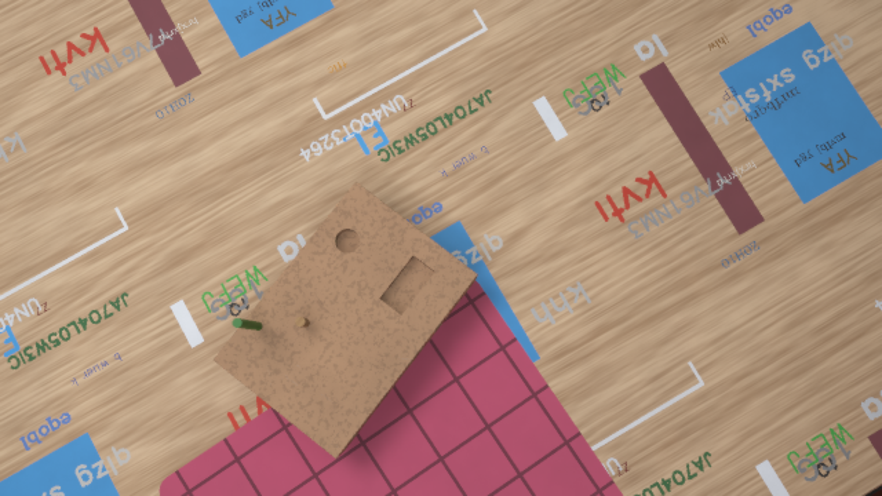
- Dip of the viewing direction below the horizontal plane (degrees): 82
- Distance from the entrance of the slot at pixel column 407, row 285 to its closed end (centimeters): 1.0
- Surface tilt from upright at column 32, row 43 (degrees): 90
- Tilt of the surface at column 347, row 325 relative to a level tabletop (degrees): 0
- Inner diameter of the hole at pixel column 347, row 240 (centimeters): 2.0
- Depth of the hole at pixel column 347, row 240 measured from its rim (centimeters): 1.0
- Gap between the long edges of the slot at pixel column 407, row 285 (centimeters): 2.2
